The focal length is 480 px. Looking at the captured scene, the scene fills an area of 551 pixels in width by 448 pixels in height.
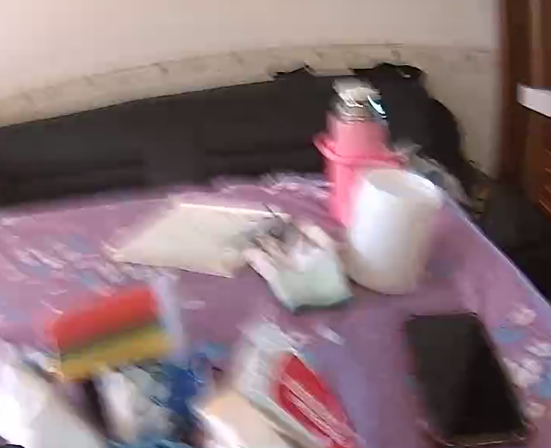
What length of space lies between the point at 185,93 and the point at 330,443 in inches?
64.93

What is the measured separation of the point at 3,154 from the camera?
1.630 metres

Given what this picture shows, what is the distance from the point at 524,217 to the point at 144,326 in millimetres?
1229

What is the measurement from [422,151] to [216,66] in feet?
2.697

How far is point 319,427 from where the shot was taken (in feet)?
0.819

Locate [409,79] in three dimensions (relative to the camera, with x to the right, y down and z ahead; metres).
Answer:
(0.491, -0.541, 1.645)

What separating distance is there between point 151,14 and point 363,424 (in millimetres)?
1760

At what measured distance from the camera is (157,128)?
1620 millimetres

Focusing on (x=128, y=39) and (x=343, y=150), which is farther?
(x=128, y=39)

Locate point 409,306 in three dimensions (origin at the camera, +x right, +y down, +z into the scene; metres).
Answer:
(0.132, 0.077, 0.448)

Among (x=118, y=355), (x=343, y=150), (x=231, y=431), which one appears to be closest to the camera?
(x=231, y=431)

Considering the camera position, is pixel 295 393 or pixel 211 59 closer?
pixel 295 393

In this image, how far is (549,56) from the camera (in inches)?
48.17

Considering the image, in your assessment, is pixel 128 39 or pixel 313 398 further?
pixel 128 39

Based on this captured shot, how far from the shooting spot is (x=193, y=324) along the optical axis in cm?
44.5

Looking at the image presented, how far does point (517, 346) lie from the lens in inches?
14.03

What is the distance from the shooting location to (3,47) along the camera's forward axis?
1689 mm

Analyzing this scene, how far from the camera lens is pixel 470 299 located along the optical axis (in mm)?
435

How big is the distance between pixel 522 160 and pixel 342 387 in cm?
137.5

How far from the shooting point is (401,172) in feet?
1.610

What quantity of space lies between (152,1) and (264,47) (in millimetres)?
469

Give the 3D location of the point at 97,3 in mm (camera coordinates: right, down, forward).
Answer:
(-671, -906, 1655)

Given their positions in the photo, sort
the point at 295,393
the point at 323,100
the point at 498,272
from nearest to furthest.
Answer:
1. the point at 295,393
2. the point at 498,272
3. the point at 323,100
